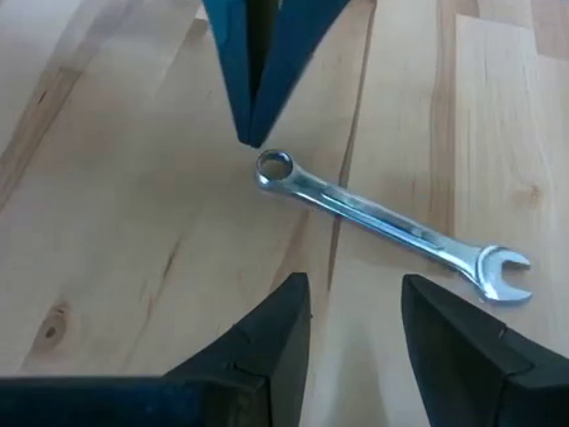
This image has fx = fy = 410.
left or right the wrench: Right.
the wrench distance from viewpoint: 15.4 centimeters.
